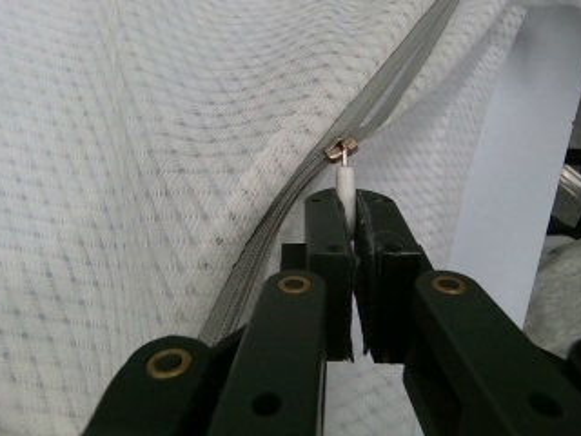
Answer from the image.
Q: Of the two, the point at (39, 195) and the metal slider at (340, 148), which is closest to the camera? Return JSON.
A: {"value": "metal slider at (340, 148)"}
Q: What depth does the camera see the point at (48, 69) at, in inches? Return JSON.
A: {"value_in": 6.3}
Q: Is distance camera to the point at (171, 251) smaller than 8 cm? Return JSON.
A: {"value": false}
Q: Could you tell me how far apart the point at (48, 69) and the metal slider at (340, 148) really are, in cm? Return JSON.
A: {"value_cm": 12.4}
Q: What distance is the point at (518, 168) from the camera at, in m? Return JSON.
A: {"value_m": 0.219}
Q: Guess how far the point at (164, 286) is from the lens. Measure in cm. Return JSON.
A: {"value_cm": 11.5}
